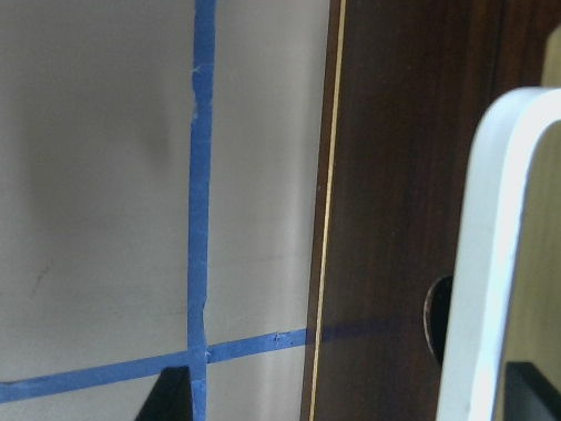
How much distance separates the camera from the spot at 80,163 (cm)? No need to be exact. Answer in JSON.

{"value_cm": 23}

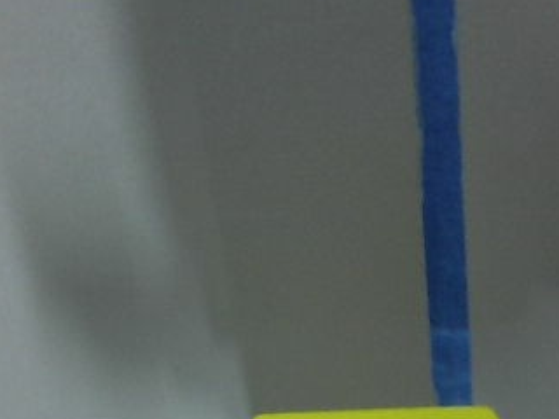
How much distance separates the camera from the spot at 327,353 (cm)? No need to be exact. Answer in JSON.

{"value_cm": 20}

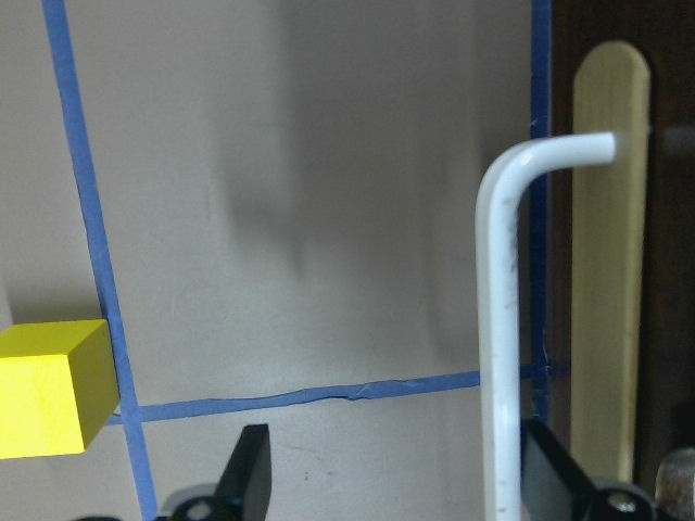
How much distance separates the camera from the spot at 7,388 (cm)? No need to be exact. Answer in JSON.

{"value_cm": 23}

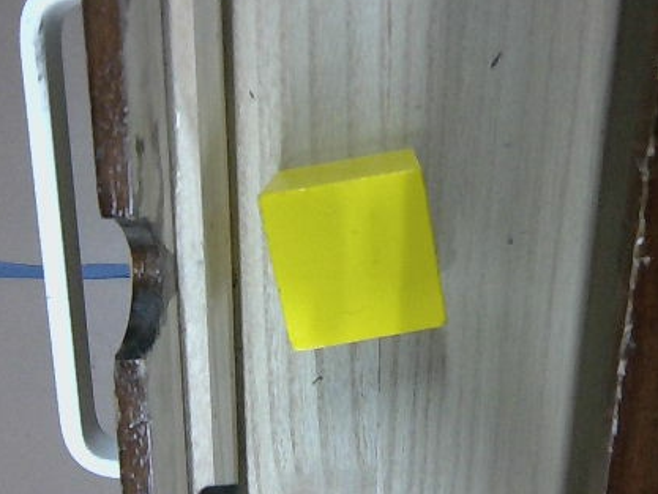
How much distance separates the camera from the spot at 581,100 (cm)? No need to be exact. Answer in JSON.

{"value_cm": 25}

